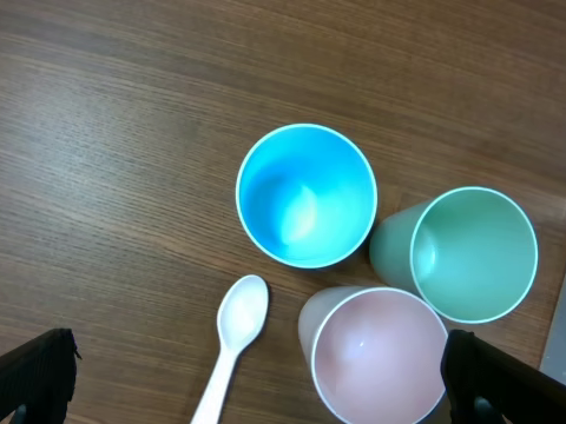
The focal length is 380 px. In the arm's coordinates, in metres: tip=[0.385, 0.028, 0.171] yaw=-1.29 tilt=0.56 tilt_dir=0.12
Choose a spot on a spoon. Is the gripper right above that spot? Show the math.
Spoon: pixel (243, 307)
Spot straight below the gripper: (233, 284)
Gap right in the picture ≈ 0.008 m
Gap up in the picture ≈ -0.017 m
Picture right, in the arm's axes = (cos(yaw), sin(yaw)) = (cos(-1.29), sin(-1.29)) = (0.277, -0.961)
Picture up, in the arm's axes = (-sin(yaw), cos(yaw)) = (0.961, 0.277)
Move = gap right × picture right + gap up × picture up = 0.008 × (0.277, -0.961) + (-0.017) × (0.961, 0.277) = (-0.014, -0.012) m
New position = tip + move = (0.385, 0.028) + (-0.014, -0.012) = (0.371, 0.016) m
Length of the move = √((-0.014)² + (-0.012)²) = 0.018 m
Lined up (within 0.02 m)? 0.018 < 0.02, so yes
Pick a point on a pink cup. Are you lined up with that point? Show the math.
Pink cup: pixel (348, 352)
Spot straight below the gripper: (233, 284)
Gap right in the picture ≈ 0.079 m
Gap up in the picture ≈ -0.046 m
Picture right, in the arm's axes = (cos(yaw), sin(yaw)) = (cos(-1.29), sin(-1.29)) = (0.277, -0.961)
Picture up, in the arm's axes = (-sin(yaw), cos(yaw)) = (0.961, 0.277)
Move = gap right × picture right + gap up × picture up = 0.079 × (0.277, -0.961) + (-0.046) × (0.961, 0.277) = (-0.022, -0.089) m
New position = tip + move = (0.385, 0.028) + (-0.022, -0.089) = (0.363, -0.061) m
Length of the move = √((-0.022)² + (-0.089)²) = 0.092 m
Lined up (within 0.02 m)? 0.092 ≥ 0.02, so no
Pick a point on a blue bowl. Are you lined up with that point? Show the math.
Blue bowl: pixel (305, 181)
Spot straight below the gripper: (233, 284)
Gap right in the picture ≈ 0.051 m
Gap up in the picture ≈ 0.074 m
Picture right, in the arm's axes = (cos(yaw), sin(yaw)) = (cos(-1.29), sin(-1.29)) = (0.277, -0.961)
Picture up, in the arm's axes = (-sin(yaw), cos(yaw)) = (0.961, 0.277)
Move = gap right × picture right + gap up × picture up = 0.051 × (0.277, -0.961) + 0.074 × (0.961, 0.277) = (0.085, -0.029) m
New position = tip + move = (0.385, 0.028) + (0.085, -0.029) = (0.470, -0.001) m
Length of the move = √(0.085² + (-0.029)²) = 0.090 m
Lined up (within 0.02 m)? 0.090 ≥ 0.02, so no
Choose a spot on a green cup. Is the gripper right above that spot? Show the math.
Green cup: pixel (453, 246)
Spot straight below the gripper: (233, 284)
Gap right in the picture ≈ 0.158 m
Gap up in the picture ≈ 0.028 m
Picture right, in the arm's axes = (cos(yaw), sin(yaw)) = (cos(-1.29), sin(-1.29)) = (0.277, -0.961)
Picture up, in the arm's axes = (-sin(yaw), cos(yaw)) = (0.961, 0.277)
Move = gap right × picture right + gap up × picture up = 0.158 × (0.277, -0.961) + 0.028 × (0.961, 0.277) = (0.071, -0.144) m
New position = tip + move = (0.385, 0.028) + (0.071, -0.144) = (0.456, -0.116) m
Length of the move = √(0.071² + (-0.144)²) = 0.161 m
Lined up (within 0.02 m)? 0.161 ≥ 0.02, so no
